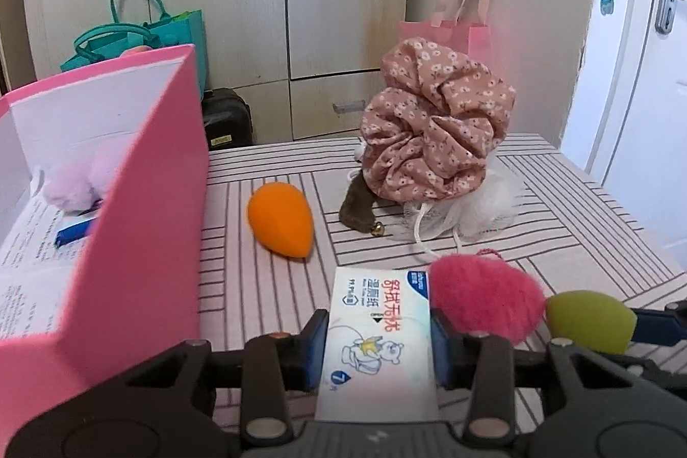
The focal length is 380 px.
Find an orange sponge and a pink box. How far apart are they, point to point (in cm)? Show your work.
Orange sponge: pixel (279, 214), depth ~ 21.9 cm
Pink box: pixel (131, 297), depth ~ 9.8 cm
Offset across the image ~ 3.5 cm
Depth offset = 21.9 - 9.8 = 12.1 cm
Distance = sqrt(offset across the image**2 + depth offset**2) = sqrt(3.5**2 + 12.1**2) = 12.6 cm
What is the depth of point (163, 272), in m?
0.14
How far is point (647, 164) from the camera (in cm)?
66.3
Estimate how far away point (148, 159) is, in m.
0.13
